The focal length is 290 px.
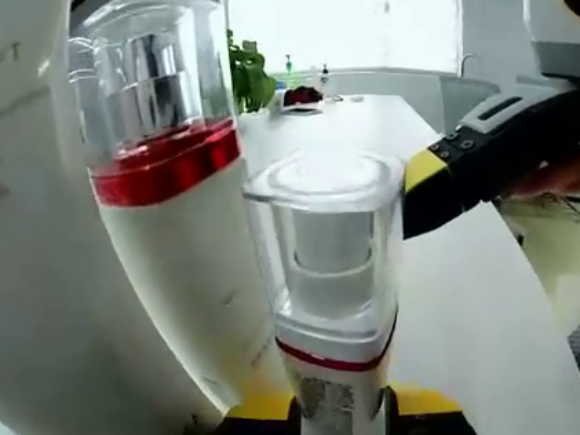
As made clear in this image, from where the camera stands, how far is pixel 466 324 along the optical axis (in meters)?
0.15

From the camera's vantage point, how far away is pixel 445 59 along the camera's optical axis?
1.79 meters

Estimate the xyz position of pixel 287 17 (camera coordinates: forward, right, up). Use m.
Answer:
(1.934, -0.096, 1.608)

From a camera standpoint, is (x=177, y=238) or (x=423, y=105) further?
(x=423, y=105)

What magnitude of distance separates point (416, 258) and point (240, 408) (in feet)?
0.60

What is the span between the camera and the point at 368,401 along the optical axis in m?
0.07

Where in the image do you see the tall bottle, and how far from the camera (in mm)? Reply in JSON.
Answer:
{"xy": [174, 215], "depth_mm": 64}

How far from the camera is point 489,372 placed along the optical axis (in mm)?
116

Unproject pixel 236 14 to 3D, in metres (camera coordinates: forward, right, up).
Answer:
(1.984, -0.522, 1.707)

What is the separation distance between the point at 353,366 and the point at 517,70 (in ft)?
8.54

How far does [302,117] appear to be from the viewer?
906mm

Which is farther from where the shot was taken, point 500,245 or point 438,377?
point 500,245

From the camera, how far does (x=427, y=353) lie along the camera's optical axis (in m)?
0.14

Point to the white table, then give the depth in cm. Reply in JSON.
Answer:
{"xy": [484, 325], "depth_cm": 14.5}

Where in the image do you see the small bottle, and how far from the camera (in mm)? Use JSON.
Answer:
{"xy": [332, 298], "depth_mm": 55}

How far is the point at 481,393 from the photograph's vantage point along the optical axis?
4.20 inches

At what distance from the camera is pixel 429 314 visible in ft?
0.54

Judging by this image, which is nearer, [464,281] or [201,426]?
[201,426]

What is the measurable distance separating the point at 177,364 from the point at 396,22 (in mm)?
2426

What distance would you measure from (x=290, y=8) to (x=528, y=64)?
193.8 cm
